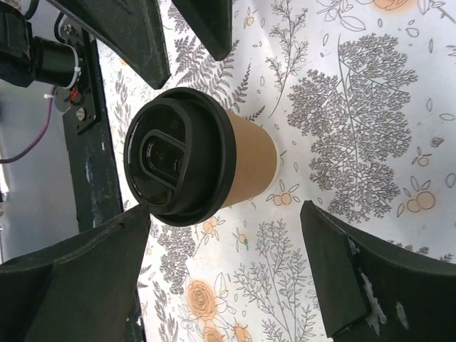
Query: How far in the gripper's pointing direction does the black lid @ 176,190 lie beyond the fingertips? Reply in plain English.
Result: The black lid @ 176,190: 0.7 cm.
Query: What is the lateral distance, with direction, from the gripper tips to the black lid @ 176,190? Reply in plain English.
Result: Probably 2.6 cm left.
